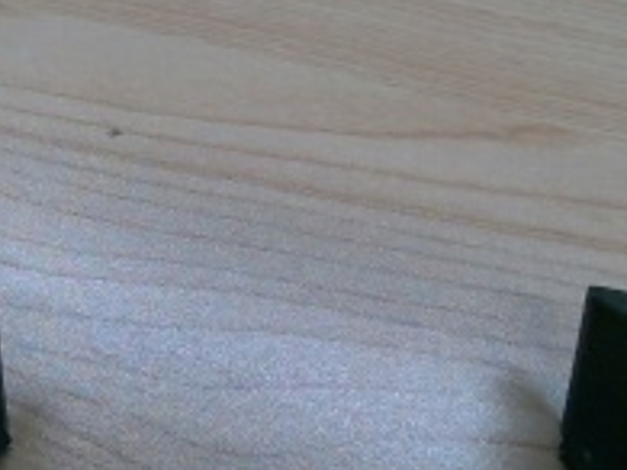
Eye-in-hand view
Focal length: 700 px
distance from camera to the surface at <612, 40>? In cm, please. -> The z-distance from the camera to the surface at <612, 40> is 15.4 cm.
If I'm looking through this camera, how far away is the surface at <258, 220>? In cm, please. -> Measured from the camera, the surface at <258, 220> is 12.1 cm away.
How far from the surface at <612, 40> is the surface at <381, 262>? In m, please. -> Between the surface at <381, 262> and the surface at <612, 40>, the distance is 0.074 m.
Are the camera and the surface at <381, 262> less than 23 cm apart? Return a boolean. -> True
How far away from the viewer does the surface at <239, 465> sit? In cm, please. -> Relative to the camera, the surface at <239, 465> sits at a depth of 9.9 cm.
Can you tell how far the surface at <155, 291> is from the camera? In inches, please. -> The surface at <155, 291> is at a depth of 4.4 in.
